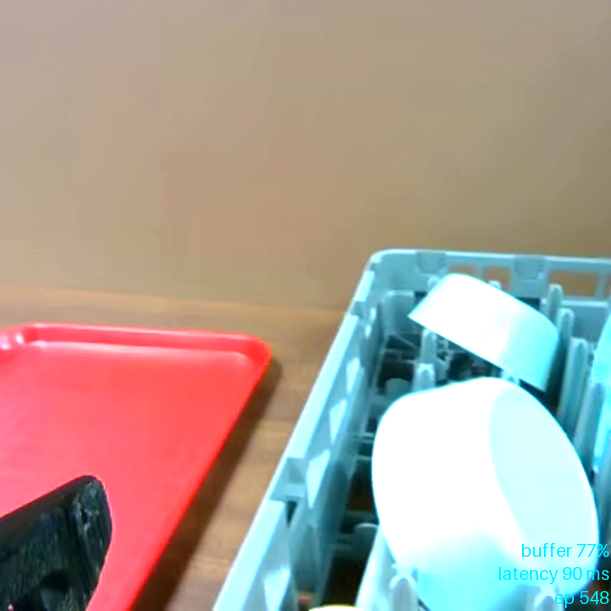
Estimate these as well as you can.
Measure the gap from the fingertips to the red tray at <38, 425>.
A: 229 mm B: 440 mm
B: 440 mm
